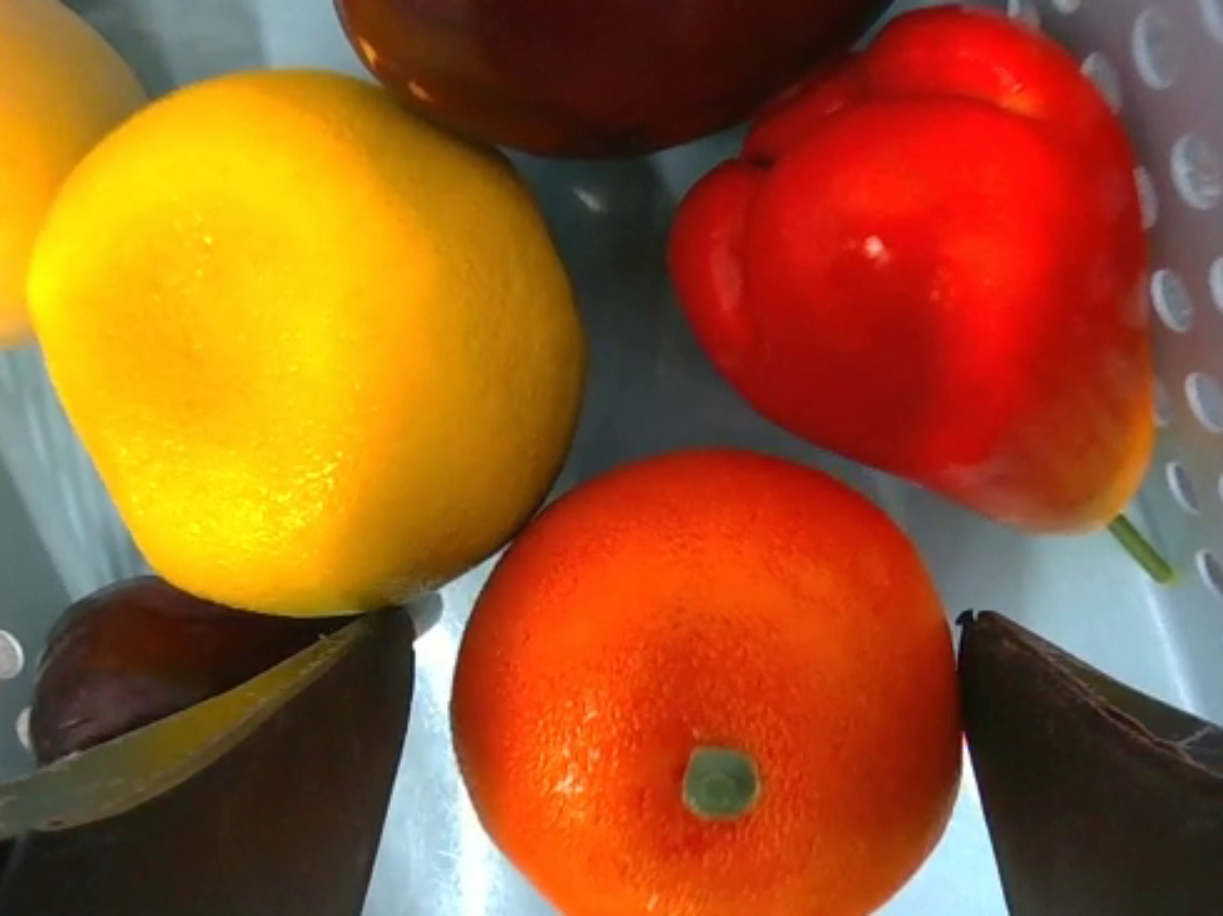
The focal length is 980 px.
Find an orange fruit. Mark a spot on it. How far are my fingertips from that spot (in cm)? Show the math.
Where the fingertips would meet: pixel (680, 624), depth ≈ 14.9 cm
Orange fruit: pixel (706, 684), depth ≈ 11.5 cm
Ahead = object depth − fingertip depth = 11.5 − 14.9 = -3.4 cm
Right of the fingertips ≈ 0.3 cm
Down from the fingertips ≈ 0.3 cm
Distance = √(ahead² + right² + down²) = √((-3.4)² + 0.3² + 0.3²) = 3.4 cm
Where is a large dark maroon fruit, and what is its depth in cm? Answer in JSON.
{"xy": [561, 33], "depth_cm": 11.0}
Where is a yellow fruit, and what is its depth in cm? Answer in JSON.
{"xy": [11, 86], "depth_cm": 13.2}
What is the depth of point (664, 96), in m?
0.119
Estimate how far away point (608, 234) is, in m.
0.169
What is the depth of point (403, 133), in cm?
12.3
